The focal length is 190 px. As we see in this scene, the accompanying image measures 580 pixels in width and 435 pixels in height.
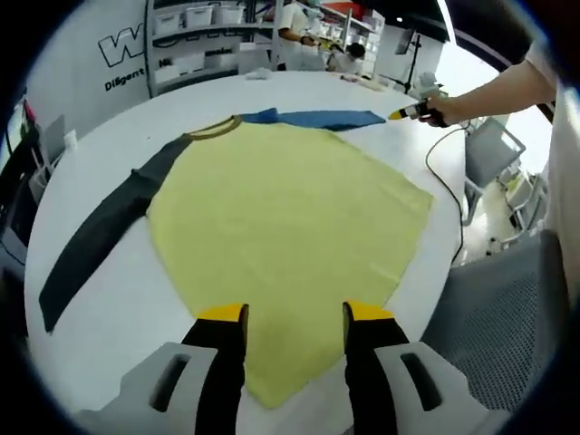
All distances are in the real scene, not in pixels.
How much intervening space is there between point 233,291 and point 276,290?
0.132ft

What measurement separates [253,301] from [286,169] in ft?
0.623

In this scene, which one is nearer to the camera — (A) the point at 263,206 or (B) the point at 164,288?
(B) the point at 164,288

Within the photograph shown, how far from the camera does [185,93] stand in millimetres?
600

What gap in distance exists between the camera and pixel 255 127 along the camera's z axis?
359 mm

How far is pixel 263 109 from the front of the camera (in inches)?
17.65

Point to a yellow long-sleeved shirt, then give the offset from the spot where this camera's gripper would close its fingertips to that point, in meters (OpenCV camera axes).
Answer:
(290, 227), offset (-0.001, -0.040, 0.090)

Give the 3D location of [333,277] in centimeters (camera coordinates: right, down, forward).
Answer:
(3.9, 5.9, 18.0)

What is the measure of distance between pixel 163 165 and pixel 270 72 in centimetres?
81.9

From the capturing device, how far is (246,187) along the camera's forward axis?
0.247 meters

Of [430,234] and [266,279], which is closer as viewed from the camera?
[266,279]

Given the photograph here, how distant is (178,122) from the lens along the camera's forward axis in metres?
0.385

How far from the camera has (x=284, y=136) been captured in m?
0.344

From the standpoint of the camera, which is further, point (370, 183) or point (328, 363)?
point (370, 183)

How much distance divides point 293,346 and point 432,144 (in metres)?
0.661

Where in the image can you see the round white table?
[118,299]

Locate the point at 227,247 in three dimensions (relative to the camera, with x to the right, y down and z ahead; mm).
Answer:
(-69, 31, 189)

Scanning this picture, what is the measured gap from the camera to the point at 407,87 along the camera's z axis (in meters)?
1.405

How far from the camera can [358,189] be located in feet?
0.880
